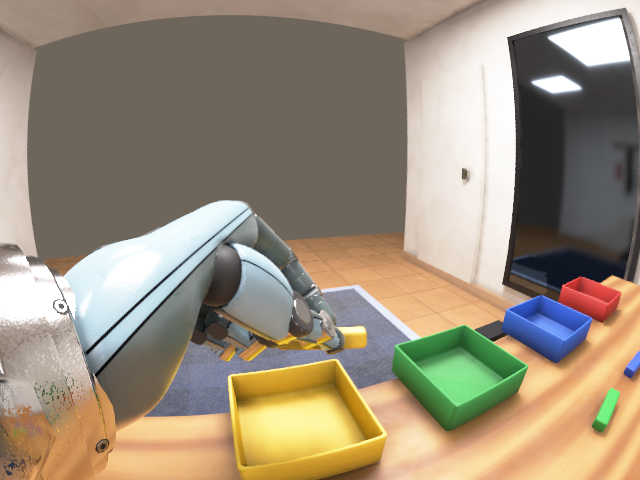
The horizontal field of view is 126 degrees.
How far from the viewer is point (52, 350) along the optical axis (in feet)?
0.105

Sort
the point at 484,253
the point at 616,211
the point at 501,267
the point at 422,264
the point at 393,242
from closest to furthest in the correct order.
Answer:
the point at 616,211
the point at 501,267
the point at 484,253
the point at 422,264
the point at 393,242

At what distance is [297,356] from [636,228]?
84.89 inches

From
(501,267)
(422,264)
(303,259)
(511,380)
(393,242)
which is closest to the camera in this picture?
(511,380)

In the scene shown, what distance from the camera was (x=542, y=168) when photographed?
1554 mm

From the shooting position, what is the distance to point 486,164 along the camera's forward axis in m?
2.128

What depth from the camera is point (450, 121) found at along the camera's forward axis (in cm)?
238.1

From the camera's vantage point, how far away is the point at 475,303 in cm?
215.8

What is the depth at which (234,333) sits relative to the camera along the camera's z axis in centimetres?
14.3

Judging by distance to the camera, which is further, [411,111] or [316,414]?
[411,111]

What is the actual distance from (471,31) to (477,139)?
106.8cm

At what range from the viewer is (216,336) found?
137 millimetres

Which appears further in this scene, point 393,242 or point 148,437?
point 393,242

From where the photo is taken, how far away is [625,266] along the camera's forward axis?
1000 mm

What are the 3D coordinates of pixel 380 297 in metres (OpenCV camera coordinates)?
(0.507, 0.482, 2.372)

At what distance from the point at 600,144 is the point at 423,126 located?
189.4 cm

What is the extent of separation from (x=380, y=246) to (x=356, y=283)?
4.775 ft

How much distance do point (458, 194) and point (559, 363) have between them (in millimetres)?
2457

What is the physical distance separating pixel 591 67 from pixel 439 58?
169.3cm

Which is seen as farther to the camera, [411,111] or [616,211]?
[411,111]

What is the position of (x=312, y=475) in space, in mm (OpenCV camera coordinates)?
(-5, 157, 150)

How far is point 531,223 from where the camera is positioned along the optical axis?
5.583 ft

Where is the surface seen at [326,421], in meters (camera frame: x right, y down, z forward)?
(0.005, 0.150, 0.208)
